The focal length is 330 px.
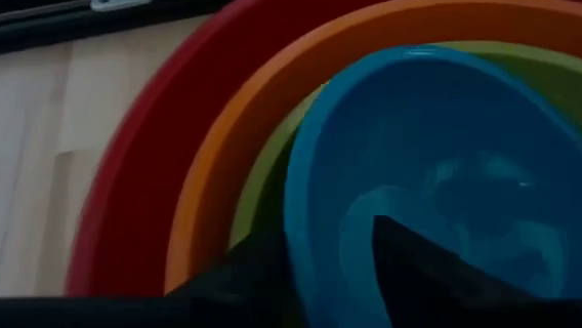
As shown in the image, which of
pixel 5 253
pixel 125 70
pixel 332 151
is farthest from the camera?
pixel 125 70

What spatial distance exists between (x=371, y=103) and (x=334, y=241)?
0.169 ft

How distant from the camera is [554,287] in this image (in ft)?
0.389

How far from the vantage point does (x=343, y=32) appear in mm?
137

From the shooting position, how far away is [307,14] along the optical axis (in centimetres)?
14.6

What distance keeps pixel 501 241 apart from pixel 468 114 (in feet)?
0.173

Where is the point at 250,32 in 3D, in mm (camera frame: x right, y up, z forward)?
(-16, 54, 139)

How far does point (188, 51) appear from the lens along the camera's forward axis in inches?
5.02

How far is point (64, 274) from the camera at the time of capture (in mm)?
213

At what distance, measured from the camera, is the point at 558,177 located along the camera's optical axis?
0.123 metres

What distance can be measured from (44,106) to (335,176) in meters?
0.274

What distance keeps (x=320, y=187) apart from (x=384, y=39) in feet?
0.248

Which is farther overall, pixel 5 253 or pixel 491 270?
pixel 5 253

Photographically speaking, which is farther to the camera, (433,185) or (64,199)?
(64,199)

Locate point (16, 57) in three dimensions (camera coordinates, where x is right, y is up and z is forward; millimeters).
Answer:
(-244, 94, 308)

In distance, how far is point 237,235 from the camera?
11.5cm

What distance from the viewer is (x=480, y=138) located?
132mm

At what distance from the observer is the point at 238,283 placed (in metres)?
0.062

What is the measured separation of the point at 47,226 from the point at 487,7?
285 millimetres

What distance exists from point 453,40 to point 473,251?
0.091 m

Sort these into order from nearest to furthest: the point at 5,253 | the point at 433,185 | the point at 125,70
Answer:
the point at 433,185
the point at 5,253
the point at 125,70

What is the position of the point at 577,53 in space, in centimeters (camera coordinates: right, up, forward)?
(11.9, 4.6, 13.2)

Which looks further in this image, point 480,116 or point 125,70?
point 125,70
